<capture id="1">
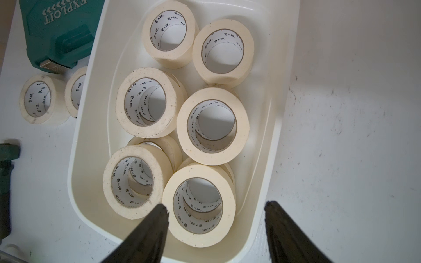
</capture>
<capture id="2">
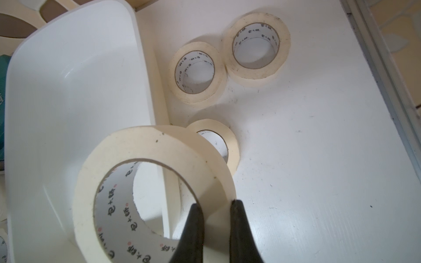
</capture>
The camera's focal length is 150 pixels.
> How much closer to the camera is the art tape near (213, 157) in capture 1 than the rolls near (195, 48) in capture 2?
5.2 cm
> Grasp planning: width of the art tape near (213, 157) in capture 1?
11.6 cm
